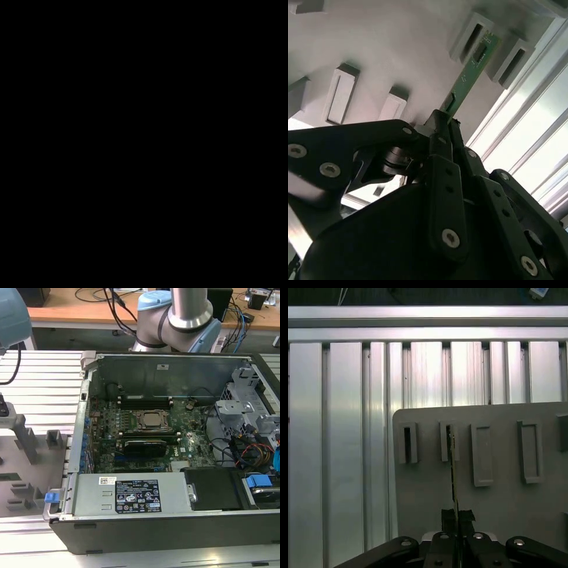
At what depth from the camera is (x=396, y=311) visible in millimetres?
234

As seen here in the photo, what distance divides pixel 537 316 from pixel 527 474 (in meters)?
0.160

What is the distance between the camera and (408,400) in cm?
23.2

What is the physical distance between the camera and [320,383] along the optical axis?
0.235m

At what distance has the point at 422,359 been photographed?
23.3cm

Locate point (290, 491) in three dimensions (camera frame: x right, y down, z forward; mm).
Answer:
(-133, 61, 229)

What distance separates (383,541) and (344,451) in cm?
9.5

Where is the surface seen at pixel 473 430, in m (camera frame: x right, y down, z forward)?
(0.041, 0.002, 0.209)

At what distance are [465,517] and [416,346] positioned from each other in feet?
0.551

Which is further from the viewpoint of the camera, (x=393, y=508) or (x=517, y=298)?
(x=517, y=298)

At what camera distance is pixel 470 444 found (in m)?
0.216

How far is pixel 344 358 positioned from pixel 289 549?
0.636 feet

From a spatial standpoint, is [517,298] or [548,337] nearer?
[548,337]

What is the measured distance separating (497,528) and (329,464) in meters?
0.174

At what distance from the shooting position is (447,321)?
23.4 centimetres

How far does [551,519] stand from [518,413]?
107 mm

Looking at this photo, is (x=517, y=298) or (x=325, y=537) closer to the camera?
(x=325, y=537)

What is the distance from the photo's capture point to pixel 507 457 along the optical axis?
21.6 centimetres

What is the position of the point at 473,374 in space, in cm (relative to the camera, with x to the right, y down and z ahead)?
(4.5, -5.4, 23.0)

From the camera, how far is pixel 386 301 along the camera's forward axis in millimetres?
1086

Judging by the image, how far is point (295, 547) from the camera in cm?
22.6
